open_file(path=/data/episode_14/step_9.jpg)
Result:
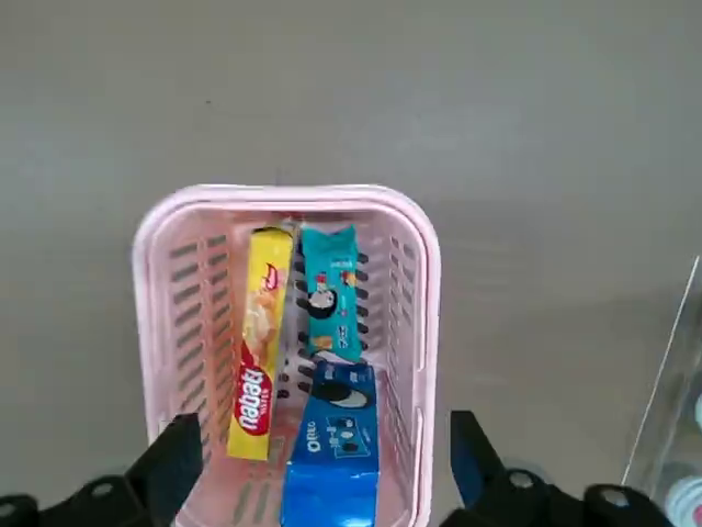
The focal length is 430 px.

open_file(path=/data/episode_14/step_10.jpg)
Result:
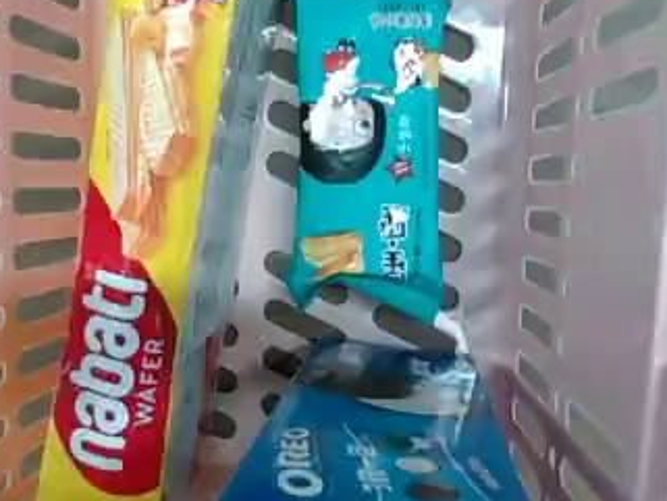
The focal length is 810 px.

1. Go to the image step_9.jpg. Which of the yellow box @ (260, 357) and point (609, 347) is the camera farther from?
Point (609, 347)
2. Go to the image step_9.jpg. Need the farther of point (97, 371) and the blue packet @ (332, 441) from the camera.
Point (97, 371)
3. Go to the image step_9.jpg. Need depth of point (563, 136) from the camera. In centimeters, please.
40.3 cm
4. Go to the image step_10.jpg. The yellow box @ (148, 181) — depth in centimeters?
20.7 cm
